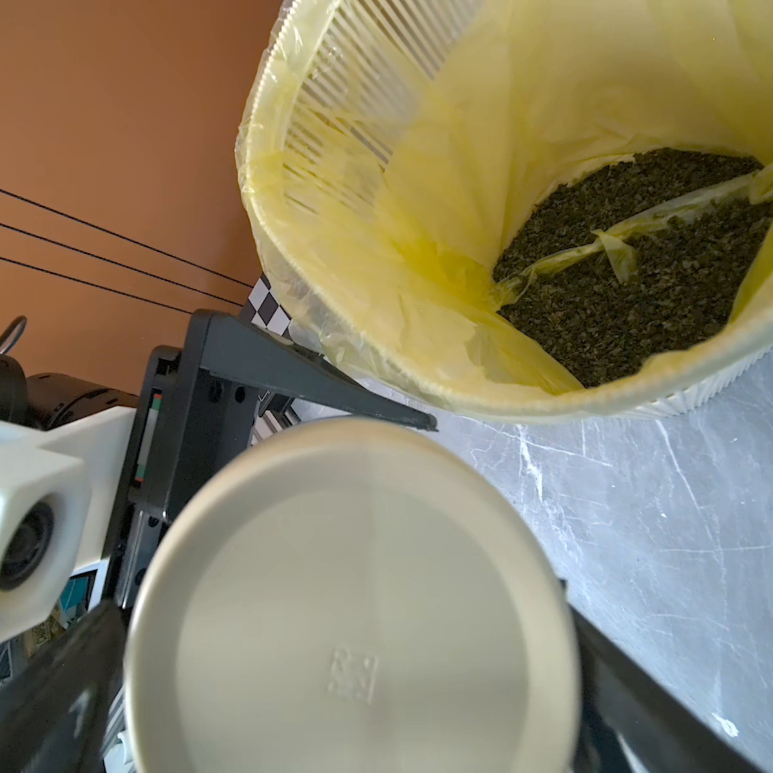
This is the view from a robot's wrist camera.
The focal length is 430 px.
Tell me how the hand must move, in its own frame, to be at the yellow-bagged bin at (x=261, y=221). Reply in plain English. Go 3.6 centimetres to the left, 5.7 centimetres up and 15.9 centimetres forward.
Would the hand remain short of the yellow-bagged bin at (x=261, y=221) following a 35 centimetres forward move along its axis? Nope.
